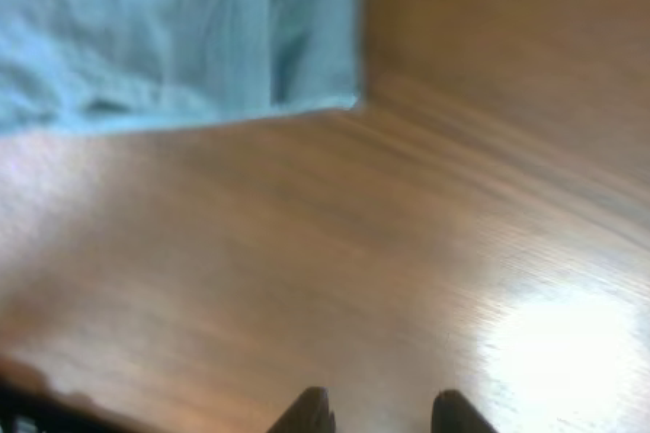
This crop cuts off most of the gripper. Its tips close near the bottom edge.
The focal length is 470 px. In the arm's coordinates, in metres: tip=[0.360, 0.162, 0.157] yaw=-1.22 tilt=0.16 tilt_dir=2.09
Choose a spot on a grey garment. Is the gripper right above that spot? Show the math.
Grey garment: pixel (61, 54)
Where the gripper would land: (433, 165)
Gap right in the image ~ -0.203 m
Gap up in the image ~ 0.053 m
Image right, in the arm's axes = (cos(yaw), sin(yaw)) = (cos(-1.22), sin(-1.22)) = (0.344, -0.939)
Image up, in the arm's axes = (-sin(yaw), cos(yaw)) = (0.939, 0.344)
Move = gap right * image right + gap up * image up = -0.203 * (0.344, -0.939) + 0.053 * (0.939, 0.344) = (-0.020, 0.209) m
New position = tip + move = (0.360, 0.162) + (-0.020, 0.209) = (0.340, 0.371) m
Distance to move = sqrt((-0.020)**2 + 0.209**2) = 0.210 m
Lined up (within 0.02 m)? 0.210 >= 0.02, so no
